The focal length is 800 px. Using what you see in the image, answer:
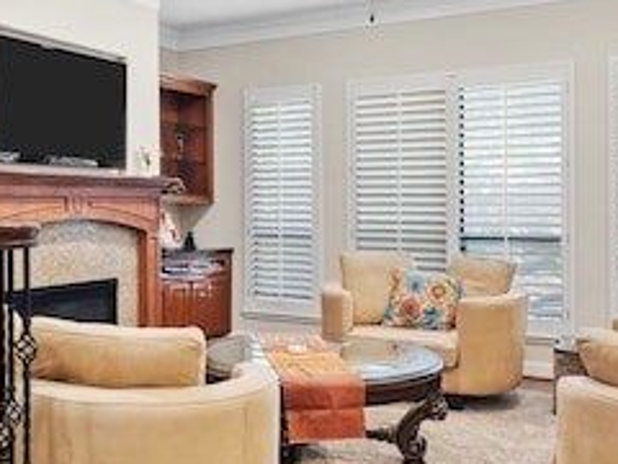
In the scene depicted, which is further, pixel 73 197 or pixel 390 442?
pixel 73 197

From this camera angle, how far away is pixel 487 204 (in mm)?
6623

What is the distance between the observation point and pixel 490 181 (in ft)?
21.7

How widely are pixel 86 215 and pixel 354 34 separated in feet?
10.2

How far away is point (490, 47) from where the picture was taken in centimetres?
659

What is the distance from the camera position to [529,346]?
6.46 meters

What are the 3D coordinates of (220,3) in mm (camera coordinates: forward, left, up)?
(6879, 800, 2015)

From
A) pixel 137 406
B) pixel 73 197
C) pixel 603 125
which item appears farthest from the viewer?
pixel 603 125

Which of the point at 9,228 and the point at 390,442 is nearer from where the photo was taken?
the point at 9,228

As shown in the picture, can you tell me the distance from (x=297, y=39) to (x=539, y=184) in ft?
8.32

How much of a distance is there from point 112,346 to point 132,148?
12.4ft

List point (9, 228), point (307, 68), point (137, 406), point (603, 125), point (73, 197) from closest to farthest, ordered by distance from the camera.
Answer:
point (9, 228), point (137, 406), point (73, 197), point (603, 125), point (307, 68)

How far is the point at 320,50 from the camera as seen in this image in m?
7.28

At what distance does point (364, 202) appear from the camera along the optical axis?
7120 mm

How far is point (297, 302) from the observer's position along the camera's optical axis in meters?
7.40

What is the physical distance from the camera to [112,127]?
5.75 m

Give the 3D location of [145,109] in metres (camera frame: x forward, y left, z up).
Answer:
(6.20, 1.32, 0.98)

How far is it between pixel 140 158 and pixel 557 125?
3.24 metres

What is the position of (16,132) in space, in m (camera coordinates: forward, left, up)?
(4.93, 1.90, 0.64)

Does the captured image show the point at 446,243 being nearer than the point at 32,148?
No

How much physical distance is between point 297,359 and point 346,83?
372cm

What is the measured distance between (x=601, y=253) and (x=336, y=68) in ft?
8.89

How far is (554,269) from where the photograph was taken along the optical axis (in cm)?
640
